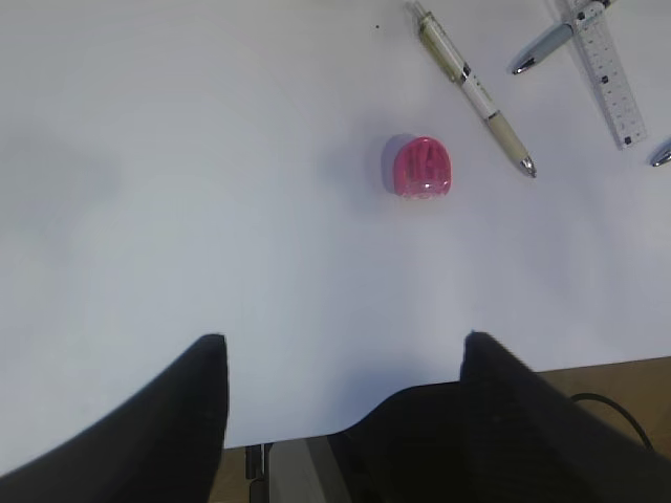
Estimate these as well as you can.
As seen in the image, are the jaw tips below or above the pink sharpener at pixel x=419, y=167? below
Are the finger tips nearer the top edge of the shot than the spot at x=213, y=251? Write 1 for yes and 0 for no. 0
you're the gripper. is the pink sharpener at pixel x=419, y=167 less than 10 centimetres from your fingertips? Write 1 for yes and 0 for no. 0
